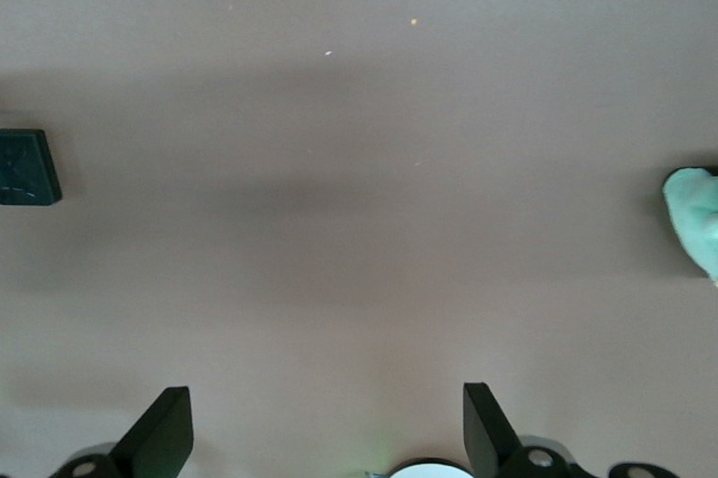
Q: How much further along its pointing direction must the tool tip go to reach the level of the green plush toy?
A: 24.0cm
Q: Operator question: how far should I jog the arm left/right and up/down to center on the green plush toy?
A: 31.3cm right, 5.4cm up
